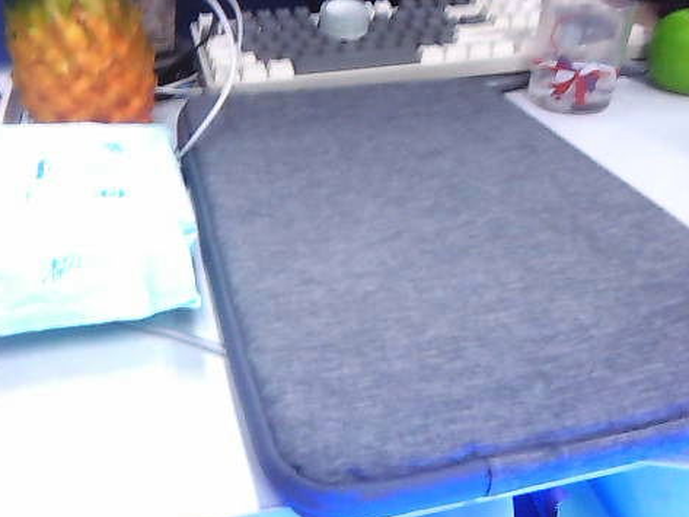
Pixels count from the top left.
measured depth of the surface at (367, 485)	22.8 centimetres
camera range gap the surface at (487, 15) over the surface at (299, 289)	36.2 centimetres
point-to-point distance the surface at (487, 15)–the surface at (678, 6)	22.1 centimetres
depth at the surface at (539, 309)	31.6 centimetres
